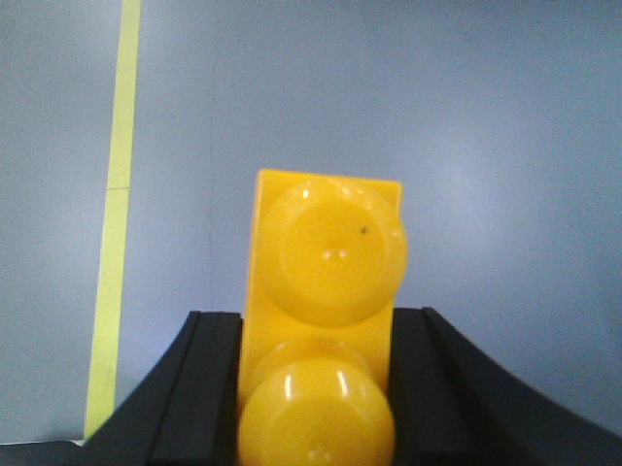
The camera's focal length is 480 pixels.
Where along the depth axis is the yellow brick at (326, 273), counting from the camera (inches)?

3.7

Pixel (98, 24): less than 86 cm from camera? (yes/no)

no

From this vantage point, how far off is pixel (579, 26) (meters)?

1.486

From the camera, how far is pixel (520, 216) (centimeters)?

120.9

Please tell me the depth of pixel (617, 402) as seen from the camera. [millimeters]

1038

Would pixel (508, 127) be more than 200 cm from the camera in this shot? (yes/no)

no

